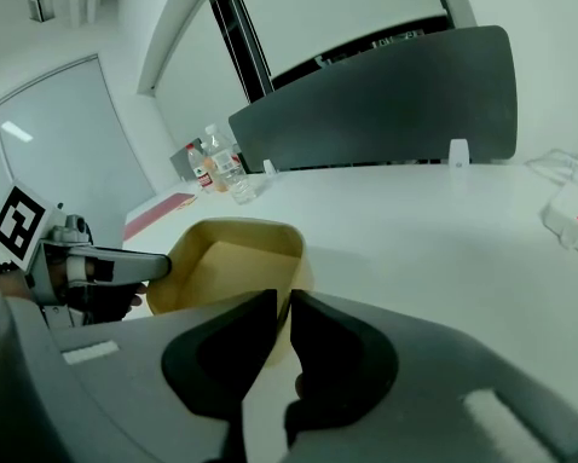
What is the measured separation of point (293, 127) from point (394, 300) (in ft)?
1.542

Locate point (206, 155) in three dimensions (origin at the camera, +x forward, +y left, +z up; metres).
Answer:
(0.614, 0.318, 0.284)

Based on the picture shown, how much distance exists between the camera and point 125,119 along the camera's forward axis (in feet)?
3.749

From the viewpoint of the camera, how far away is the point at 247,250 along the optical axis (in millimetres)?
198

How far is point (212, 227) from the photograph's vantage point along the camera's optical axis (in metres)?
0.203

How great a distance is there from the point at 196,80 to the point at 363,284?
4.372ft

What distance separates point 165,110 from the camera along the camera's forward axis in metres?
1.259

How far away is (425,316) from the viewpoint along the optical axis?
0.458 ft

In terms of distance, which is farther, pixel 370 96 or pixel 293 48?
pixel 293 48

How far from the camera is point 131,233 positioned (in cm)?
70.2

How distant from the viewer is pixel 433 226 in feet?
0.679

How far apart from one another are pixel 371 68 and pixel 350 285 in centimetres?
37.9

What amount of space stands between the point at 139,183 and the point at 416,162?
81.20 inches

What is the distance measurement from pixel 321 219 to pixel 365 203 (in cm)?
8.3

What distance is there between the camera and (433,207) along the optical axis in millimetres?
231

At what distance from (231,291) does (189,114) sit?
1.447m

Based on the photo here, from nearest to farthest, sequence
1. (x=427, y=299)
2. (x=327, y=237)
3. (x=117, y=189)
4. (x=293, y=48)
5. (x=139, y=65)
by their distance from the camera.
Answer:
1. (x=427, y=299)
2. (x=327, y=237)
3. (x=293, y=48)
4. (x=139, y=65)
5. (x=117, y=189)

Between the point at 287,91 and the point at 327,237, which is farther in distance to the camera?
the point at 287,91

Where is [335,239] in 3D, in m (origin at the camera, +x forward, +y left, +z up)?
(0.262, -0.067, -0.013)

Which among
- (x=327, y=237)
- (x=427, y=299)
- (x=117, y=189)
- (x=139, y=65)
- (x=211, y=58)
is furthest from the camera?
(x=117, y=189)

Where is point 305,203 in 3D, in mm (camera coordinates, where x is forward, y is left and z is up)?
(379, -35, 58)

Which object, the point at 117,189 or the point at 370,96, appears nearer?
the point at 370,96

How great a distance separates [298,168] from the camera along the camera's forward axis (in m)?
0.578
